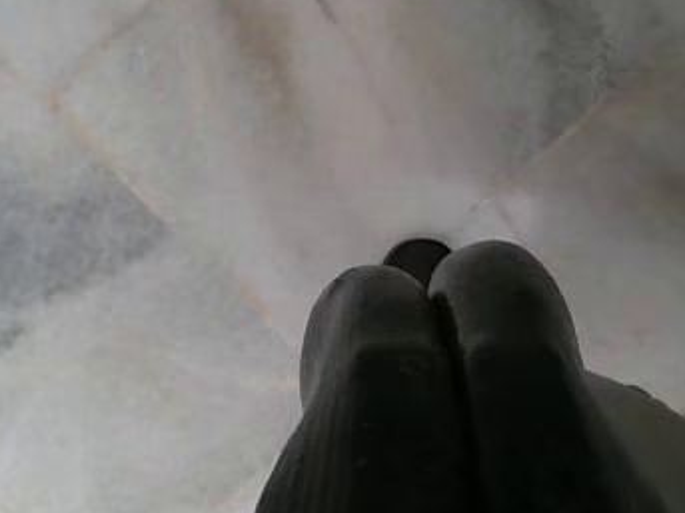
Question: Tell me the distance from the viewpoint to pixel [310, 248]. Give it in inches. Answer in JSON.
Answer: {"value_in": 24.3}

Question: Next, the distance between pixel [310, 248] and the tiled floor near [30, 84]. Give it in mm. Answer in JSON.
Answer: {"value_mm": 244}

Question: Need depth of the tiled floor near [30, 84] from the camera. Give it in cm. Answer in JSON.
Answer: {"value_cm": 61.8}

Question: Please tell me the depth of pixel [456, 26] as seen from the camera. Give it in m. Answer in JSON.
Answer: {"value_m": 0.606}

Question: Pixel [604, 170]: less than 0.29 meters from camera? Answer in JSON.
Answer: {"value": false}

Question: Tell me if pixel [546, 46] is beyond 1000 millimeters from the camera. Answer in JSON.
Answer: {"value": false}

